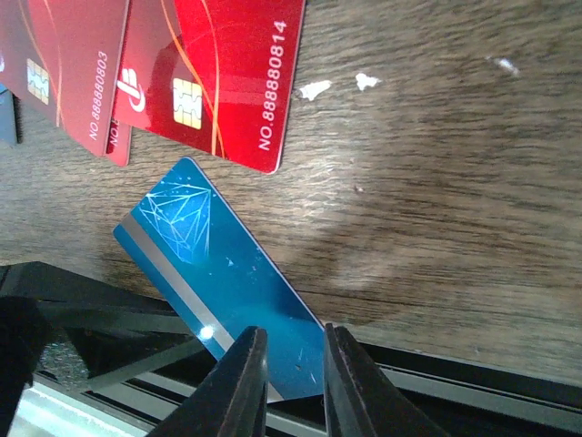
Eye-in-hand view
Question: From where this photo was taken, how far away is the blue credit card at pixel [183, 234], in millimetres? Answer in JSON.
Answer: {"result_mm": 112}

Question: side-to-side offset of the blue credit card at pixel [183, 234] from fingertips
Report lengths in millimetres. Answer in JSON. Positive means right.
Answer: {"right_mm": -35}

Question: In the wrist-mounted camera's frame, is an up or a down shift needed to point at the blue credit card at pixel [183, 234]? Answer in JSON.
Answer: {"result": "up"}

